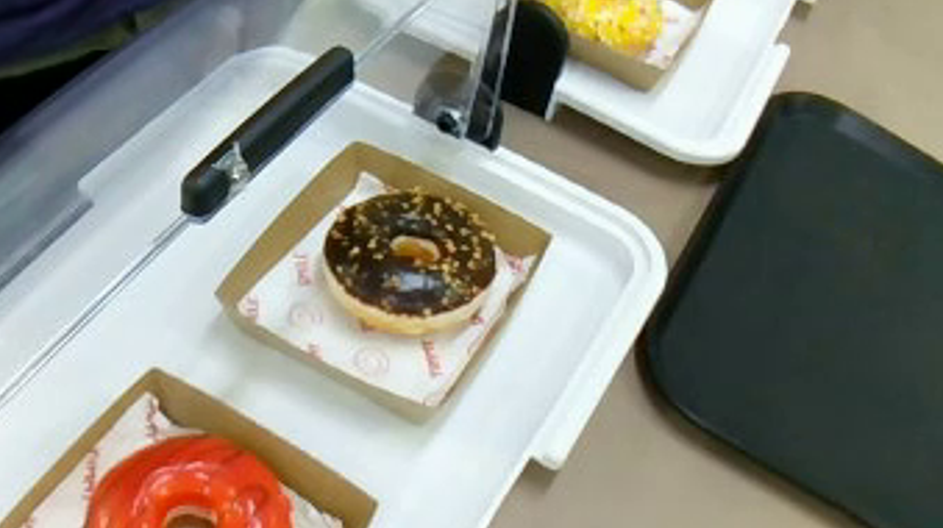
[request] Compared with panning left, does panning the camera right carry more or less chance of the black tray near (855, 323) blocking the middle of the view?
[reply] more
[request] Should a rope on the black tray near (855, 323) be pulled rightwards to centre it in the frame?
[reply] no
